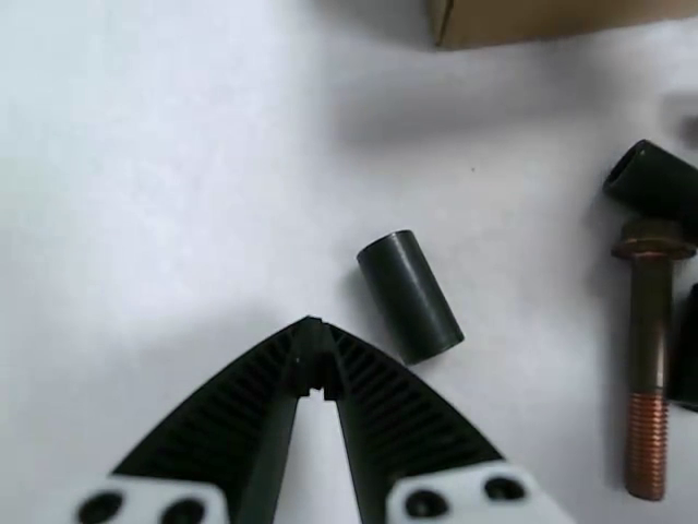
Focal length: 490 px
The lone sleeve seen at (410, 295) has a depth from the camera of 13.4 cm.
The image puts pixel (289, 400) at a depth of 10.9 cm.
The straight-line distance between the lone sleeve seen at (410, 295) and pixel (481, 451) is 5.4 cm.
